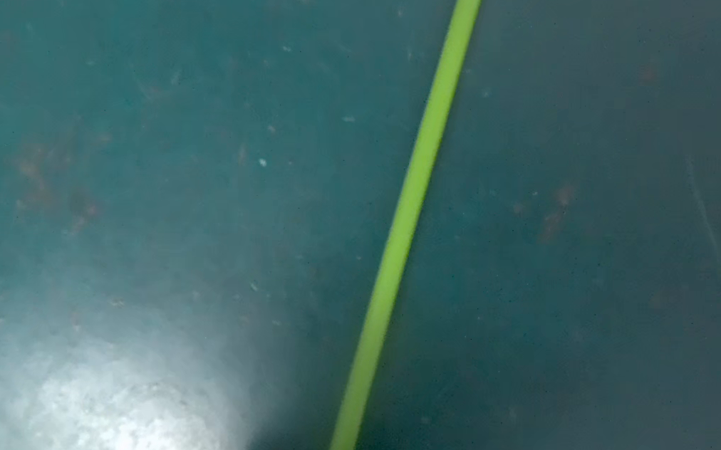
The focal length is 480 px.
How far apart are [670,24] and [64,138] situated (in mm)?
139

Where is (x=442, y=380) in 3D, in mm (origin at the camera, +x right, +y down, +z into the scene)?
(17, 32, 107)

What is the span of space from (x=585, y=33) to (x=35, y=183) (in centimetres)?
12.9

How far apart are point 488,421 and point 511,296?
2.6 cm

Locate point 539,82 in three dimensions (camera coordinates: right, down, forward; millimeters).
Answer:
(39, -29, 115)

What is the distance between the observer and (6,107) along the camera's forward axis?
0.105m

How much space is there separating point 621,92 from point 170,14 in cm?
10.3

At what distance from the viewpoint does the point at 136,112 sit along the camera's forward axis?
0.352ft

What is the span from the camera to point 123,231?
10.5 cm

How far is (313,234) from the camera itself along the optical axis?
0.108m

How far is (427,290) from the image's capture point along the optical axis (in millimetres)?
108

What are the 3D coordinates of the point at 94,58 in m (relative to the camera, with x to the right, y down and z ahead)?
(-0.062, -0.036, 0.108)

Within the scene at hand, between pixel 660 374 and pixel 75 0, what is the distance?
0.154 metres

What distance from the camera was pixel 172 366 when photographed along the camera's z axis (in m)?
0.102

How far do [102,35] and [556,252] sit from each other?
113 mm

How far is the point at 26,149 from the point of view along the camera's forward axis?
10.5 centimetres

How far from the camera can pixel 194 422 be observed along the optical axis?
10.1 cm

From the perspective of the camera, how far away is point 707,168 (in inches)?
4.54
